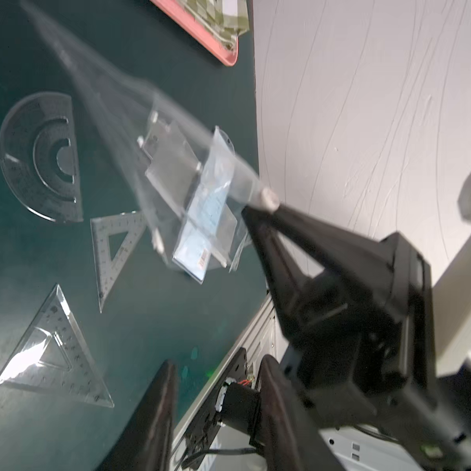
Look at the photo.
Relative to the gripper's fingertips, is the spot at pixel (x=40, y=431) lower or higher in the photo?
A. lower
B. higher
A
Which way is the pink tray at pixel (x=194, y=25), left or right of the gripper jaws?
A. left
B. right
A
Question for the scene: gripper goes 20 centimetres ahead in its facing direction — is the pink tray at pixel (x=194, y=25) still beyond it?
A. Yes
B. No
A
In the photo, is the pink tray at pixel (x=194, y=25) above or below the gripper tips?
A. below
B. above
B
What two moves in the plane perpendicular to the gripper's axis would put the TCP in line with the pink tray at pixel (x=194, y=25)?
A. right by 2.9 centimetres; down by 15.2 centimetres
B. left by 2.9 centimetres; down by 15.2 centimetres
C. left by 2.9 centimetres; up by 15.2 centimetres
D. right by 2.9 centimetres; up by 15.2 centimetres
C
